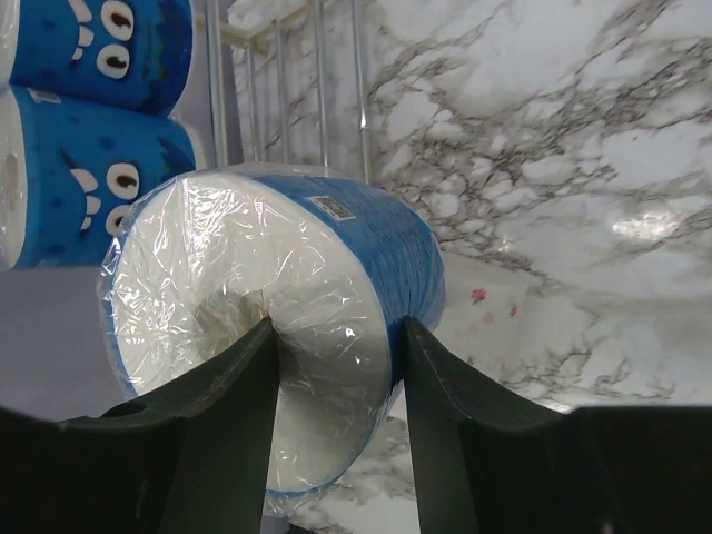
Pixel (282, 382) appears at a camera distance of 14.0 cm.
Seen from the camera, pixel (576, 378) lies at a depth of 33.5 cm.
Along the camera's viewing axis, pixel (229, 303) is 14.0 cm out.
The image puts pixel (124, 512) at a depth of 5.4 cm.
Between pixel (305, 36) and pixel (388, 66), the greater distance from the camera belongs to pixel (305, 36).
